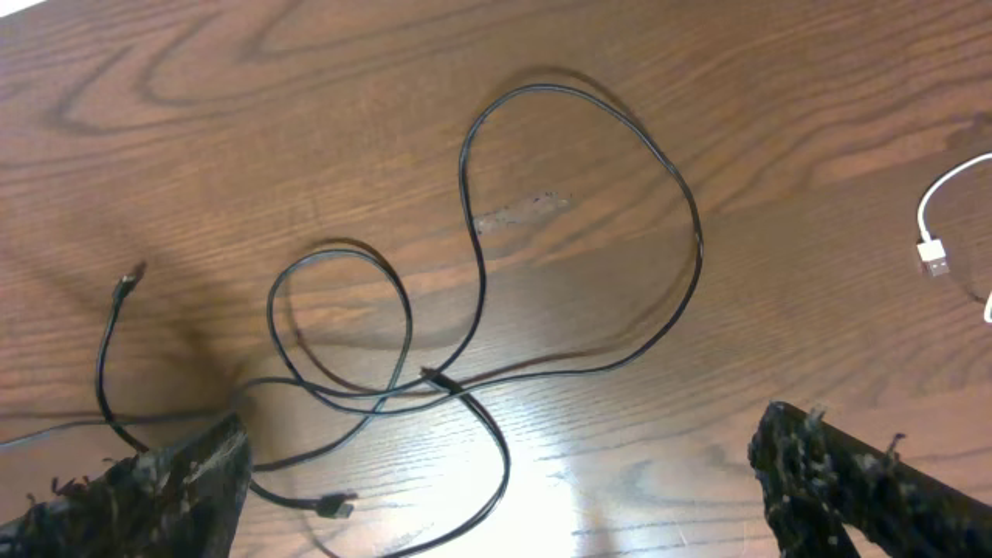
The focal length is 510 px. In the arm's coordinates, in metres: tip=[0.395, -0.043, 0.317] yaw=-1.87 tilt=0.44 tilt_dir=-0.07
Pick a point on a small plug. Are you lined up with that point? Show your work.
Small plug: at (932, 247)
Spot straight below the gripper: (535, 321)
Error right in the image ~ 0.302 m
Error up in the image ~ 0.061 m
Image right, in the arm's axes = (cos(yaw), sin(yaw)) = (cos(-1.87), sin(-1.87)) = (-0.295, -0.956)
Image up, in the arm's axes = (-sin(yaw), cos(yaw)) = (0.956, -0.295)
Move = error right * image right + error up * image up = 0.302 * (-0.295, -0.956) + 0.061 * (0.956, -0.295) = (-0.031, -0.307) m
Goal = tip + move = (0.395, -0.043) + (-0.031, -0.307) = (0.364, -0.350) m
Length of the move = sqrt((-0.031)**2 + (-0.307)**2) = 0.309 m
Lined up (within 0.02 m)? 0.309 >= 0.02, so no
